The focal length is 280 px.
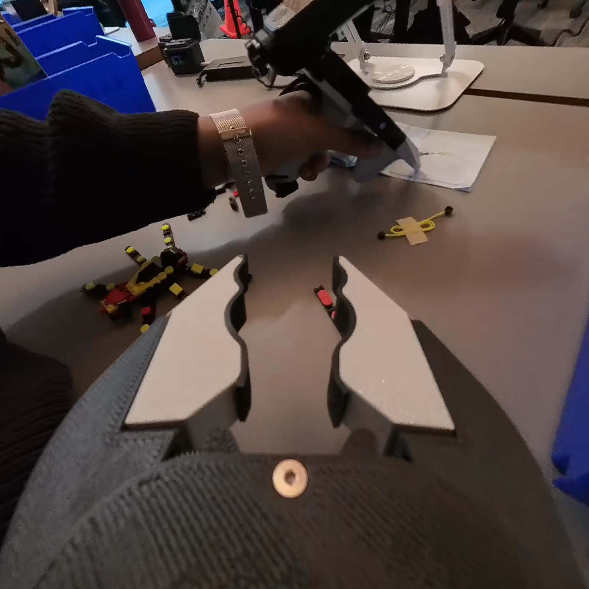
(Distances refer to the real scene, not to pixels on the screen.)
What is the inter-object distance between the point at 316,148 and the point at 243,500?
10.19 inches

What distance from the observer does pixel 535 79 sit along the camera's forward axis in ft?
1.22

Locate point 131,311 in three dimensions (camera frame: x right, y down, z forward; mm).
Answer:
(-146, 14, 253)

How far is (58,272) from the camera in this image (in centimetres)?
31.3

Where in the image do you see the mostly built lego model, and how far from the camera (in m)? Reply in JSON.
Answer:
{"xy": [144, 282], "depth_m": 0.253}

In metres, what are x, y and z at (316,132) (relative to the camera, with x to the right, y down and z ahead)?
(0.018, -0.139, 0.235)

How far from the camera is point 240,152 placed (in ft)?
0.73

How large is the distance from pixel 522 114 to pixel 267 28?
0.33 metres

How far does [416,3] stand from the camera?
5.795 feet

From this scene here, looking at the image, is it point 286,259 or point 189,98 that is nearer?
point 286,259

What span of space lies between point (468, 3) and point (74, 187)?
3776mm

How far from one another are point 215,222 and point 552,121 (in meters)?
0.40

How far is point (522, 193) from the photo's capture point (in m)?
0.26

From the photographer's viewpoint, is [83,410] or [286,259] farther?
[286,259]

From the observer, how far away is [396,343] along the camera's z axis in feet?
0.28

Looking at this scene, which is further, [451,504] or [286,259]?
[286,259]

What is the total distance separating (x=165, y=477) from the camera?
5.1 centimetres

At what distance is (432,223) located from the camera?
25.7cm
